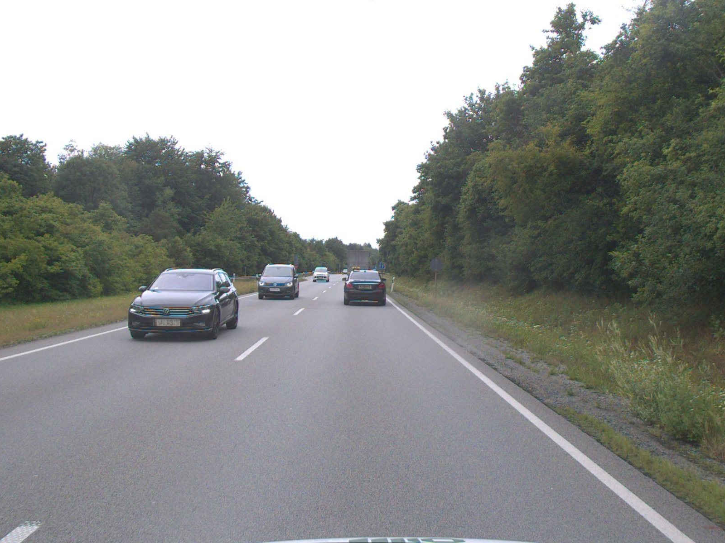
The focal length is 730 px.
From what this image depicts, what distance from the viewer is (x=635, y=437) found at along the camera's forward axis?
6.71m

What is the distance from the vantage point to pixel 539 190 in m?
19.5

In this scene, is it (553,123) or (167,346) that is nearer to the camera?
(167,346)

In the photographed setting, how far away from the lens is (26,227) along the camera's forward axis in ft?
129

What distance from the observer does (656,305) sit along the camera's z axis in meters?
17.7

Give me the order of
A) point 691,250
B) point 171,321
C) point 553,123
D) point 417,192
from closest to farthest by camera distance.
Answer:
point 691,250 < point 171,321 < point 553,123 < point 417,192

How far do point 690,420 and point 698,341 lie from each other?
24.1ft

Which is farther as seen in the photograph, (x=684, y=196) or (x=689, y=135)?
(x=689, y=135)

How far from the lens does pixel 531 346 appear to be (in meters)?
15.6

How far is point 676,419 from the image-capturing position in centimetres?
687

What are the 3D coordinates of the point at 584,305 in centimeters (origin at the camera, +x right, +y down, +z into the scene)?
(655, 96, 2153)

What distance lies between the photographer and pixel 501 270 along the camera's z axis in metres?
32.9

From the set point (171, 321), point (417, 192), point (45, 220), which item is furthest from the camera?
point (417, 192)

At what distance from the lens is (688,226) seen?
1368 centimetres

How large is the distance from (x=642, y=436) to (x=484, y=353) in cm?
681

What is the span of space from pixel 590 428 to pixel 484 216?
31.2 metres

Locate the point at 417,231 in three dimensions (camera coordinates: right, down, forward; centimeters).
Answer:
(507, -357, 6799)

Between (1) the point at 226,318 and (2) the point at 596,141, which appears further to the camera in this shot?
(2) the point at 596,141

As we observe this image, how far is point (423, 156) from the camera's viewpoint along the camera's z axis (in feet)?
154

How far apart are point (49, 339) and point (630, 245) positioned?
1364 centimetres

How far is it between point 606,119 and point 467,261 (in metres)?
23.5

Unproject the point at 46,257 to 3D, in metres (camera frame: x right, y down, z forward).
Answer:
(-16.14, -0.70, 37.56)

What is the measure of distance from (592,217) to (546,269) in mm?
6155
